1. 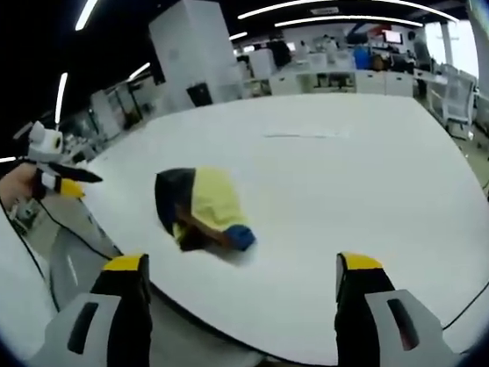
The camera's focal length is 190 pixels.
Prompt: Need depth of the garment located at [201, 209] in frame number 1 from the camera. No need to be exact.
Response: 35 cm

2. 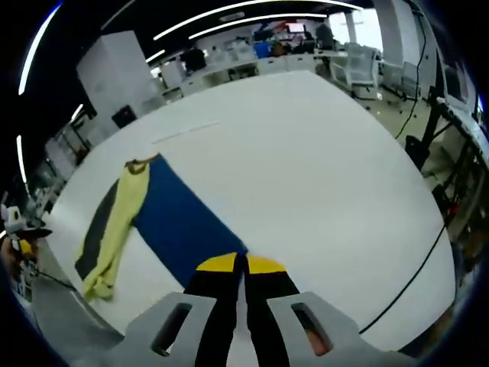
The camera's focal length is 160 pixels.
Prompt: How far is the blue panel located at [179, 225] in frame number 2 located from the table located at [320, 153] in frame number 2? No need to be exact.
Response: 28 cm

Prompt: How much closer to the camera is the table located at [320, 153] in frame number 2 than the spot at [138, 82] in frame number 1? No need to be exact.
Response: 492 cm

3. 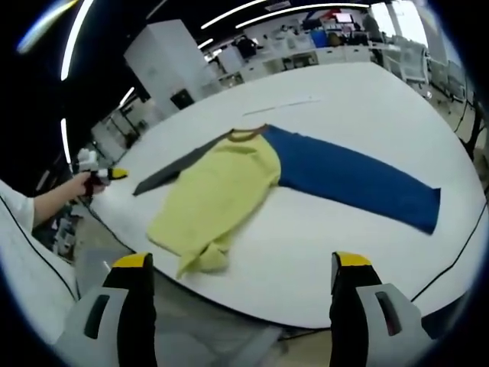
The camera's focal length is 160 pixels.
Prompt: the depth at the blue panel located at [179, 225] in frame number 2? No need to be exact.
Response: 24 cm

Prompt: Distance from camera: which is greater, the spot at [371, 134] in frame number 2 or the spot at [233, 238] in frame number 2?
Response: the spot at [371, 134] in frame number 2

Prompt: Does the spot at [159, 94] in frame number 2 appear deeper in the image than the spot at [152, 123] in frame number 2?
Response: yes

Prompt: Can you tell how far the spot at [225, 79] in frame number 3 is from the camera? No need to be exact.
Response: 328 cm

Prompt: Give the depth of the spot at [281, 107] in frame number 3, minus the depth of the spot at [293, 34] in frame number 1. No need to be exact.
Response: -446 cm

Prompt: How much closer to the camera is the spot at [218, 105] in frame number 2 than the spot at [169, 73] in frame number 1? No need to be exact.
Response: 227 cm

